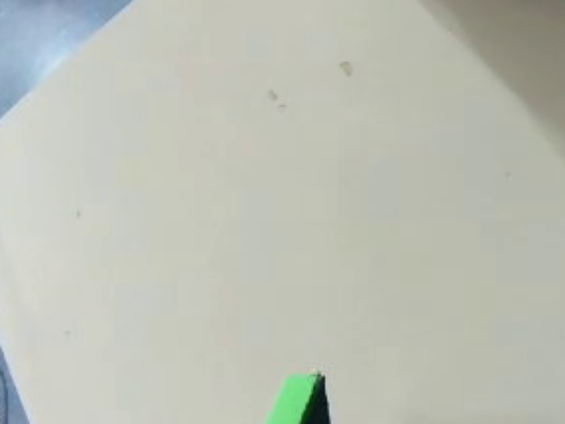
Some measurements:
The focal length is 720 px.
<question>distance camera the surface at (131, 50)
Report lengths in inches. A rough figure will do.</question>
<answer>23 in</answer>
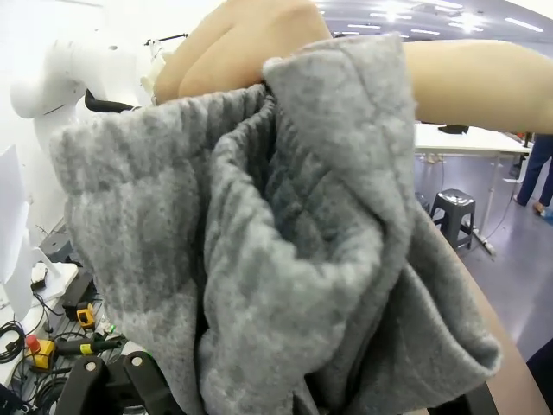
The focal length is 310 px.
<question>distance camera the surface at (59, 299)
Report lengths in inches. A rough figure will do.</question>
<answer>31 in</answer>
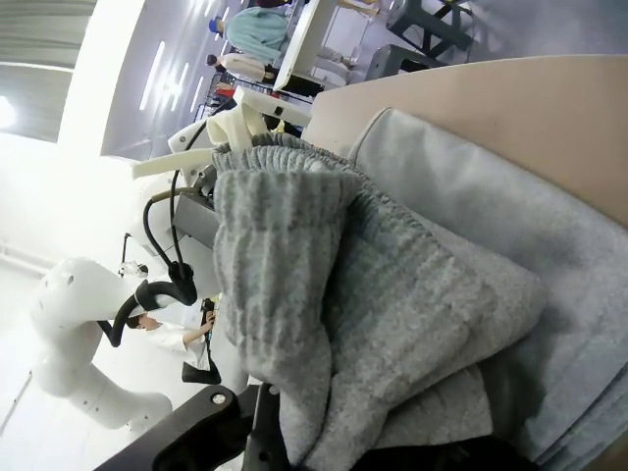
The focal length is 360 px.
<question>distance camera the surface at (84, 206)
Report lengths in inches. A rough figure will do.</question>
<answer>139 in</answer>
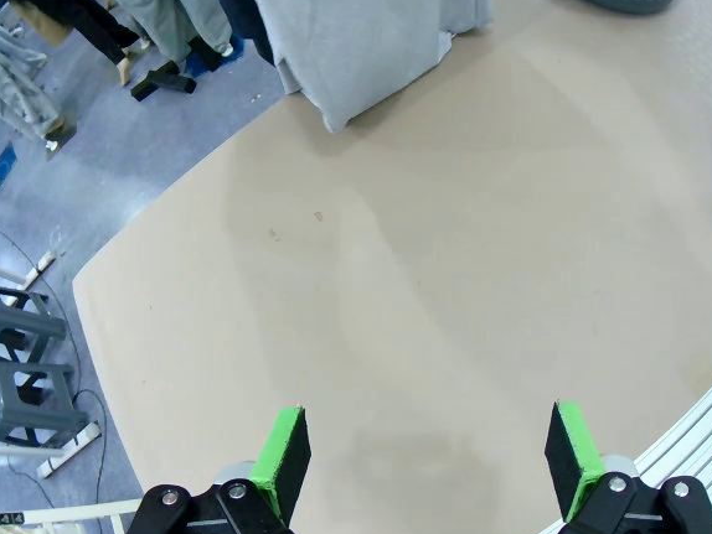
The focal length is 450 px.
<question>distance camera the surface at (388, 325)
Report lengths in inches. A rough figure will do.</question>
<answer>17 in</answer>
